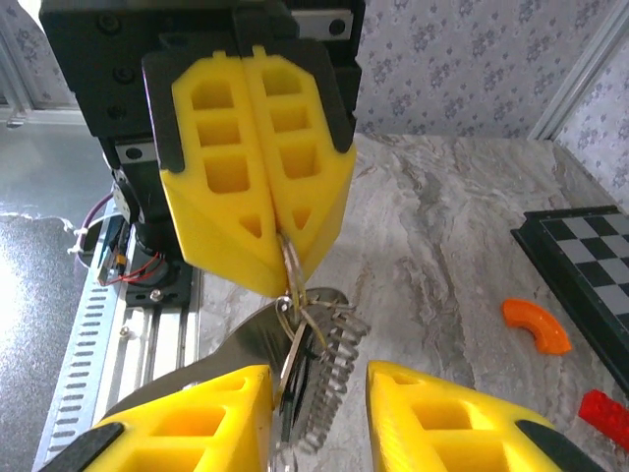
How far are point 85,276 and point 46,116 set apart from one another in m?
0.348

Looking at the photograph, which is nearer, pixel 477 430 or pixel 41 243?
pixel 477 430

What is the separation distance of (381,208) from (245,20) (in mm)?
501

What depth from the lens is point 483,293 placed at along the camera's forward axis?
51.3 cm

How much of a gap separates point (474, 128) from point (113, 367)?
0.800 m

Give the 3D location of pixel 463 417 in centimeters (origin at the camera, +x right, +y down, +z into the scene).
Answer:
(2.8, 3.4, 7.1)

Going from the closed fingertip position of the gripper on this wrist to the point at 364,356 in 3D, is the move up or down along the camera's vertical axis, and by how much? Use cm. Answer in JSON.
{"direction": "down", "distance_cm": 10.0}

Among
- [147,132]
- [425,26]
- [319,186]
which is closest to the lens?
[319,186]

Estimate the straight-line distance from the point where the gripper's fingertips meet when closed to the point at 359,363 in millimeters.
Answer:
352

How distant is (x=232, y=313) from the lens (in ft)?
1.455

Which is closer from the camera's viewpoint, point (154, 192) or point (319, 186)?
point (319, 186)

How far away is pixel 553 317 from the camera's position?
0.476m

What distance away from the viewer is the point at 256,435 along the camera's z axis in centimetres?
7.4

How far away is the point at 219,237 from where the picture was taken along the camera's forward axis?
9.2 centimetres

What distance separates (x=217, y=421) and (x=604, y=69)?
3.102 feet

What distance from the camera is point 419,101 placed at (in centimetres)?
76.3

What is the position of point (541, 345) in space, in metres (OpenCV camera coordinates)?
(0.274, 0.133, 0.462)

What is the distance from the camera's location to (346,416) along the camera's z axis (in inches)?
15.21

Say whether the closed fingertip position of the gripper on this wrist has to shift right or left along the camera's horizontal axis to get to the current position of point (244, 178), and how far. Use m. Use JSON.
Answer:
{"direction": "left", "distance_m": 0.020}

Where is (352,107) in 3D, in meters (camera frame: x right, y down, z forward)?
(0.015, -0.053, 0.159)

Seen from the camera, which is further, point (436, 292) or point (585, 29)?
point (585, 29)

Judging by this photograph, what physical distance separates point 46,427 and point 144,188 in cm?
23.5

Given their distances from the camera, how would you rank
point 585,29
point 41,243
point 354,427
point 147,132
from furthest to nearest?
point 585,29 > point 41,243 > point 354,427 > point 147,132

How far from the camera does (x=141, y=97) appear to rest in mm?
128

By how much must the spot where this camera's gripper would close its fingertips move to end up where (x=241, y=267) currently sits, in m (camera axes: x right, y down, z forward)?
(-0.020, -0.027, 0.004)

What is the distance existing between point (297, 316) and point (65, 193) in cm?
55.4

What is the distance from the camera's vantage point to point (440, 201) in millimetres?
629
